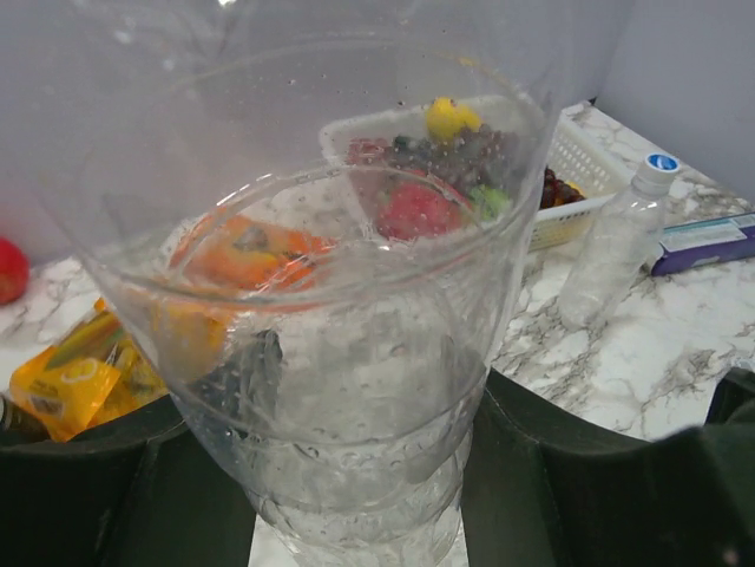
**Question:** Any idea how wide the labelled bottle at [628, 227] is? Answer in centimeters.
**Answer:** 6.0

